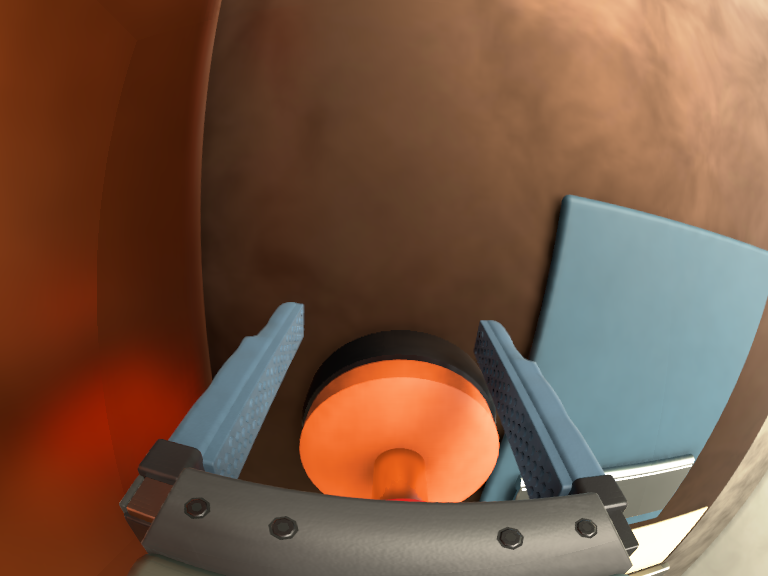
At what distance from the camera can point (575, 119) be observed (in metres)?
0.159

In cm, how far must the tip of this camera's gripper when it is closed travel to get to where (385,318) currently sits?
2.8

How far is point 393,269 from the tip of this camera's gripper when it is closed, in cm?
3.4

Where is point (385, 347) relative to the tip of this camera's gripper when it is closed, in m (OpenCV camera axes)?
(-0.002, 0.011, 0.012)

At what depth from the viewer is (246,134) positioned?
0.546 ft

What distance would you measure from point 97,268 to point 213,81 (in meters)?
0.131

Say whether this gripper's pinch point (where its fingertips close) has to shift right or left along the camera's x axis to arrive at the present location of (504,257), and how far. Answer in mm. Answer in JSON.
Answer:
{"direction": "right", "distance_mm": 60}

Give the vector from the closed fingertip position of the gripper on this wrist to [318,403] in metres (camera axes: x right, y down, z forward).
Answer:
(-0.035, 0.037, 0.001)

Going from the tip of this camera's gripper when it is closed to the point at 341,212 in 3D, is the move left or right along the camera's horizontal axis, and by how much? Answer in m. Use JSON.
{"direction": "left", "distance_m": 0.024}

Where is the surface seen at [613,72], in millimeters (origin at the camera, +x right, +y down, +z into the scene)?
(126, -118, 148)

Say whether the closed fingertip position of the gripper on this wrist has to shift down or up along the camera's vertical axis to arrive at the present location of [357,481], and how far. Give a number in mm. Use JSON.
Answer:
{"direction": "down", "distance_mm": 84}

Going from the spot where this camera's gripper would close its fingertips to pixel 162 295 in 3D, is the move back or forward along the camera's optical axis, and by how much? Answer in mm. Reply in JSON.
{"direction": "back", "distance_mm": 53}

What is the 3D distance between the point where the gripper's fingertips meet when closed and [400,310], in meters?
0.028

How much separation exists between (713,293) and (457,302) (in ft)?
0.605

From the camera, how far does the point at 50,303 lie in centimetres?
6.1

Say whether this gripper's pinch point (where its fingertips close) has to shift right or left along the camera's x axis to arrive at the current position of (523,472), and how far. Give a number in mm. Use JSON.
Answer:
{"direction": "right", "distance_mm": 38}

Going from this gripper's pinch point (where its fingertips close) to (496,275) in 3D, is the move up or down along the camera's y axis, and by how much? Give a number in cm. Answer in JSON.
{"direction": "up", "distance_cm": 2.5}

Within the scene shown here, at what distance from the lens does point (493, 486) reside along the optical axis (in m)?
0.224

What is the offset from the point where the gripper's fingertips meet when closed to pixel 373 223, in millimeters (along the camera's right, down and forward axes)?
(-8, -51, 13)

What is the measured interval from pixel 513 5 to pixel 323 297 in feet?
0.615
